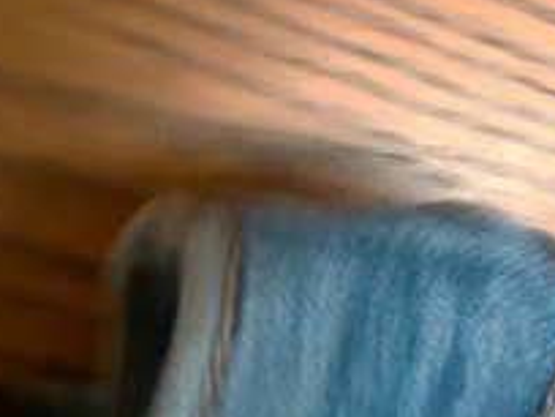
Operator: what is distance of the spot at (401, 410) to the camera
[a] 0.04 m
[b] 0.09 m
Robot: b
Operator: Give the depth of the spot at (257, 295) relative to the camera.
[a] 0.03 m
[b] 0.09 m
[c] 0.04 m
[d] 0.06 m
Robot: b
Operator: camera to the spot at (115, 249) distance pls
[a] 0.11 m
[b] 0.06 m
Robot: a
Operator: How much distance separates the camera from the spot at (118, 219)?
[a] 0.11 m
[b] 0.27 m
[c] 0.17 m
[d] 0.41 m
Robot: a
